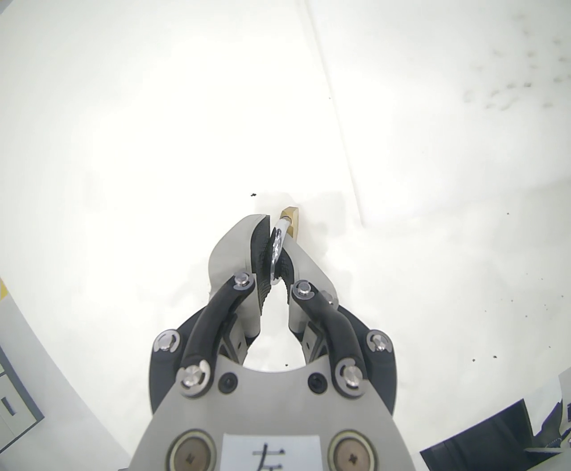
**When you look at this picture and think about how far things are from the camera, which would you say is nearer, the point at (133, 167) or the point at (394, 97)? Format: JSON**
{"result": "point at (394, 97)"}

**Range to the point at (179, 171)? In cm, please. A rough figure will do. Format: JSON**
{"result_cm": 17}

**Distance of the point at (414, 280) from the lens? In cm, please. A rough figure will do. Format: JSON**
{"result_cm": 17}

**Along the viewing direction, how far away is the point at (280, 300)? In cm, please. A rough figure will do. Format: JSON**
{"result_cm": 18}

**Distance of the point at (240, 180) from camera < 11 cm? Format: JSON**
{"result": false}

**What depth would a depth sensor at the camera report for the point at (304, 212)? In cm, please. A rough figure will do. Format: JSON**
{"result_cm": 16}

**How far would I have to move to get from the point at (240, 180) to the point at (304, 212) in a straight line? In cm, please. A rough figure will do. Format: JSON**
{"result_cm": 6}

